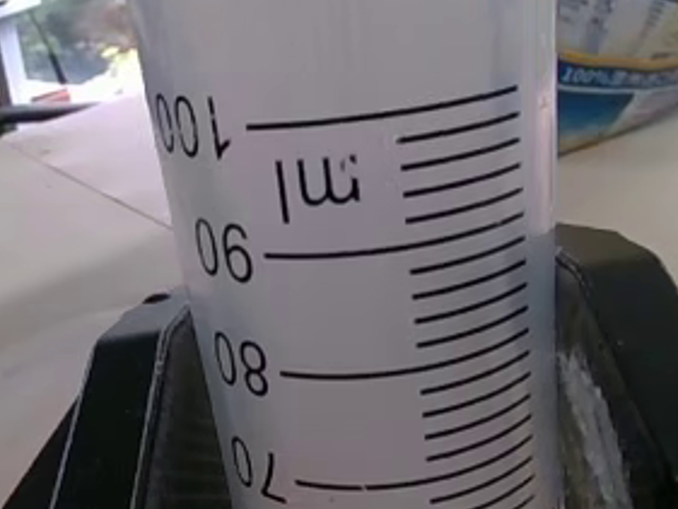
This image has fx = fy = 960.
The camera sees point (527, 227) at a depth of 7.9 cm.
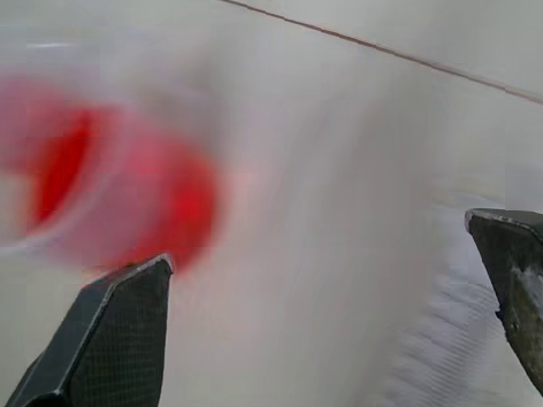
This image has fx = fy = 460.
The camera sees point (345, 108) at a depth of 22.0 cm.
